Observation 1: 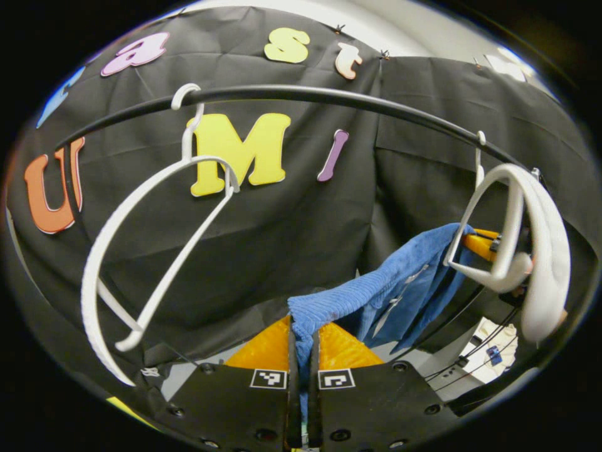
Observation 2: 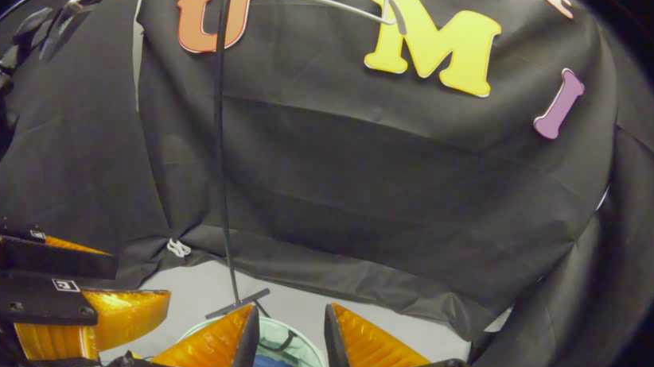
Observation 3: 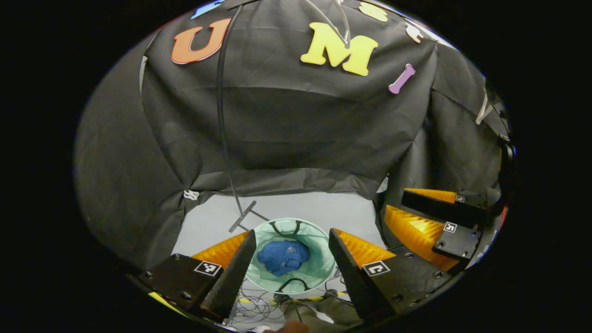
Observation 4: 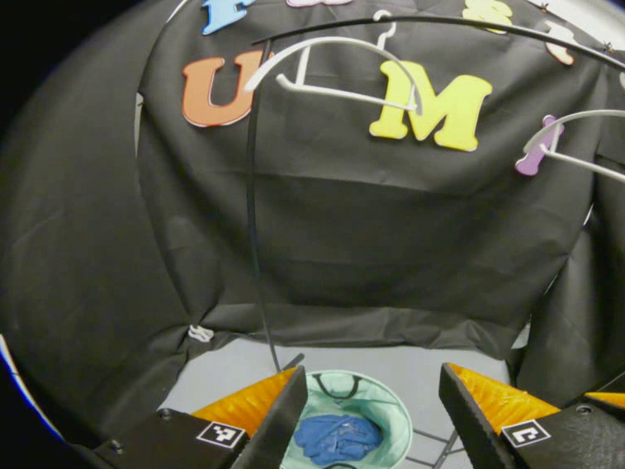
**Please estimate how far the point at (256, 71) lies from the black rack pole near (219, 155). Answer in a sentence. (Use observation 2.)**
Taking depth into account, the point at (256, 71) and the black rack pole near (219, 155) are 34.2 cm apart.

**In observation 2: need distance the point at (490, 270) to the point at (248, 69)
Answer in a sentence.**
A string stretched from the point at (490, 270) to the point at (248, 69) would measure 127.6 cm.

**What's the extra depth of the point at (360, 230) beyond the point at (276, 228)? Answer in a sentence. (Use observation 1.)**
With the point at (276, 228) set to zero depth, the point at (360, 230) sits at 32.4 cm.

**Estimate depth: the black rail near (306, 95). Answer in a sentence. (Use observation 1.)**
Along the camera's viewing axis, the black rail near (306, 95) is 11.2 cm out.

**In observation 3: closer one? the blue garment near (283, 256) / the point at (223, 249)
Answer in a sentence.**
Measured from the camera, the closer of the blue garment near (283, 256) and the point at (223, 249) is the point at (223, 249).

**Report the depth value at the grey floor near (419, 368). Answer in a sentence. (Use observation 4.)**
In camera coordinates, the grey floor near (419, 368) has a depth of 91.8 cm.

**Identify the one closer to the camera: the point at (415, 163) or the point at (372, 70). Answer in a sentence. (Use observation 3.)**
Weighing the point at (415, 163) against the point at (372, 70) for camera distance, the nearer is the point at (372, 70).

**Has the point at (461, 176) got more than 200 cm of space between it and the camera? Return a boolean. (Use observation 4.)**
false

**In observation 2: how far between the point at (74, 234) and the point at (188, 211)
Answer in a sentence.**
The 3D distance between the point at (74, 234) and the point at (188, 211) comes to 60.1 cm.

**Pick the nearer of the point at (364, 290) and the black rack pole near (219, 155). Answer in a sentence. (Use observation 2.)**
Weighing the point at (364, 290) against the black rack pole near (219, 155) for camera distance, the nearer is the black rack pole near (219, 155).

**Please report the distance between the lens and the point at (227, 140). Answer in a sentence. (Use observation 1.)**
The point at (227, 140) lies at roughly 47.8 cm from the camera.

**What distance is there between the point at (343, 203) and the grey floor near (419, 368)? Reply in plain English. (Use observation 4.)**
Straight-line distance, the point at (343, 203) to the grey floor near (419, 368): 85.0 cm.

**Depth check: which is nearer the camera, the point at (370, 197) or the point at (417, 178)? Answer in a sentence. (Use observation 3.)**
Between the point at (370, 197) and the point at (417, 178), the one more in the foreground is the point at (417, 178).

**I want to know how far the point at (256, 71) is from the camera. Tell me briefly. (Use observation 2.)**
The depth at the point at (256, 71) is 75.5 cm.

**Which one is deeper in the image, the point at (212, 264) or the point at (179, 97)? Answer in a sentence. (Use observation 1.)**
Between the point at (179, 97) and the point at (212, 264), the greater distance from the camera belongs to the point at (212, 264).

